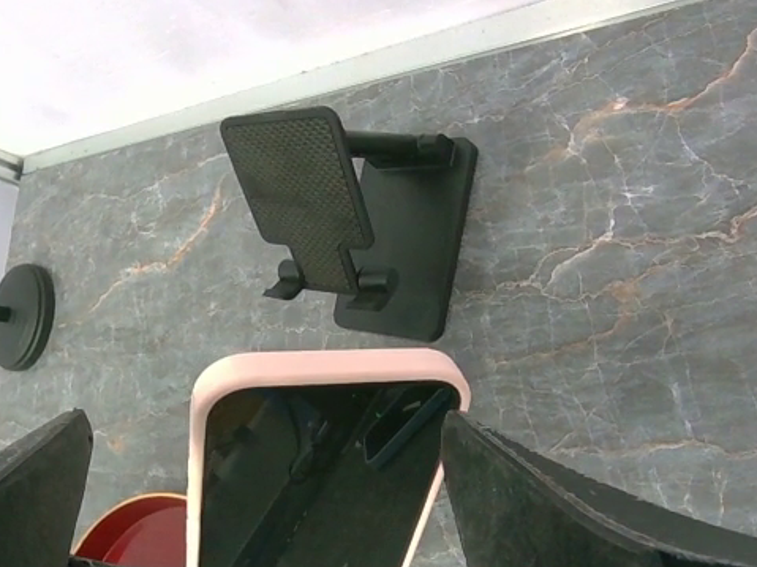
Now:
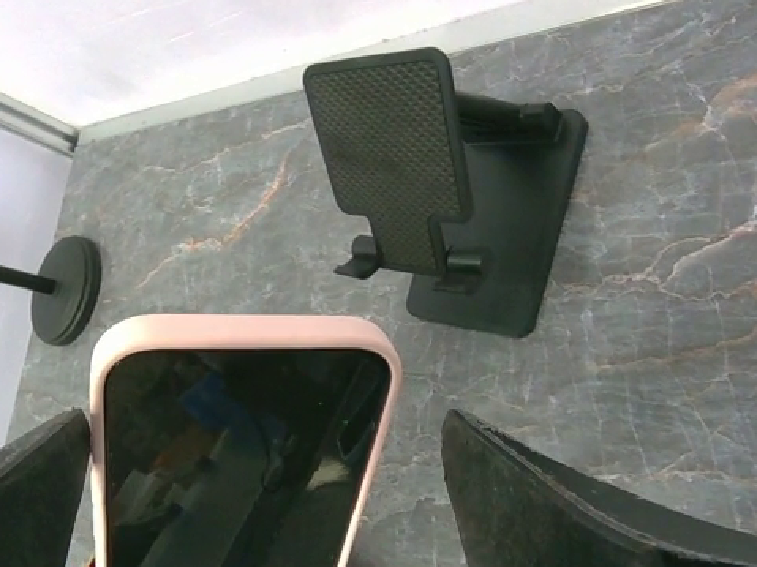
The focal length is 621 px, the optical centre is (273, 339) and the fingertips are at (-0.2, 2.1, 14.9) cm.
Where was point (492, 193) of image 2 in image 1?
[399, 214]
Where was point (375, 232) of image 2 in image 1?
[295, 258]
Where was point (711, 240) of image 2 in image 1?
[579, 250]
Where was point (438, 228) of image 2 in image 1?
[347, 254]
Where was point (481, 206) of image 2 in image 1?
[387, 229]
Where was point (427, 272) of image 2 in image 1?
[343, 291]
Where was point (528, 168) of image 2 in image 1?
[430, 190]
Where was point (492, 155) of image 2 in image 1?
[398, 179]
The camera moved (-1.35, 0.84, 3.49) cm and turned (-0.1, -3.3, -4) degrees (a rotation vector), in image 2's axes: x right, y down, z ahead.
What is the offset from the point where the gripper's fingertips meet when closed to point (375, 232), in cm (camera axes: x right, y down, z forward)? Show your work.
Match in image 1: (295, 258)
Lens distortion: small
Without the rotation = (295, 258) rotated by (0.1, 3.3, 4) degrees = (337, 260)
Disparity in x = 337 − 375 = -38 px
Pixels from centre = 337 − 273 = 64 px
Depth = (focal length × move right − pixels from centre × move ahead) ÷ disparity = (621 × (-1.35) − 64 × 3.49) ÷ (-38) = (-838.35 − 223.36) ÷ (-38) = -1061.71 ÷ (-38) = 27.9 cm
Right of the camera = (x − centre x) × depth ÷ focal length = (375 − 273) × 27.9 ÷ 621 = 4.6 cm
Down from the camera = (y − centre y) × depth ÷ focal length = (232 − 339) × 27.9 ÷ 621 = -4.8 cm
Offset = (right, down, depth) − fingertips = (4.6, -4.8, 27.9) − (-0.2, 2.1, 14.9) = (4.8, -6.9, 13.0) cm
Would closing now pinch that exact spot? no
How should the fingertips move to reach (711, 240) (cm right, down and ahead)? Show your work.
Match in image 1: (579, 250)
Lens distortion: small
Without the rotation = (579, 250) rotated by (0.1, 3.3, 4) degrees = (631, 270)
Disparity in x = 631 − 711 = -80 px
Pixels from centre = 631 − 273 = 358 px
Depth = (focal length × move right − pixels from centre × move ahead) ÷ disparity = (621 × (-1.35) − 358 × 3.49) ÷ (-80) = (-838.35 − 1249.42) ÷ (-80) = -2087.77 ÷ (-80) = 26.1 cm
Right of the camera ≈ 18.7 cm
Down from the camera ≈ -4.2 cm
Offset = (right, down, depth) − fingertips = (18.7, -4.2, 26.1) − (-0.2, 2.1, 14.9) = (18.9, -6.3, 11.2) cm
Would closing now pinch that exact spot? no
